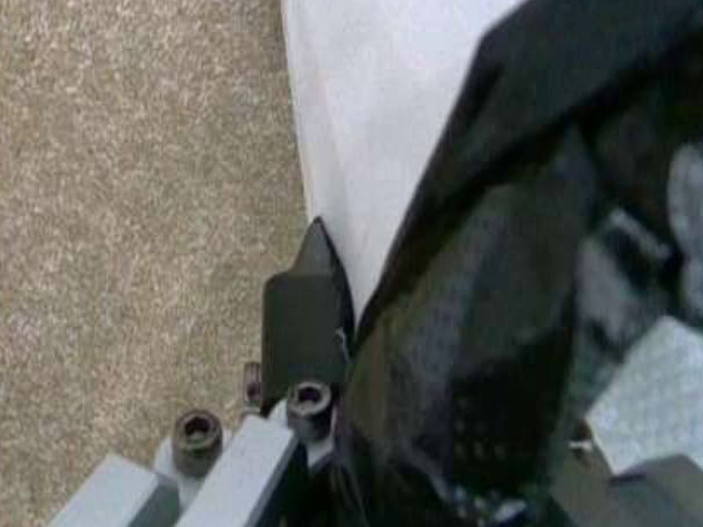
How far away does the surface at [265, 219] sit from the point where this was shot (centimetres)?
33.0 cm
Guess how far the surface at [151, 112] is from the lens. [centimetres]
28.3 cm
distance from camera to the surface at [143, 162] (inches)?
11.2 in
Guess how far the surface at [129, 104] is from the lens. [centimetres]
27.6 cm
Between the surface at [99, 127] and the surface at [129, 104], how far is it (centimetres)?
1.8 cm
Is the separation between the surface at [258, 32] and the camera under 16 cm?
nope
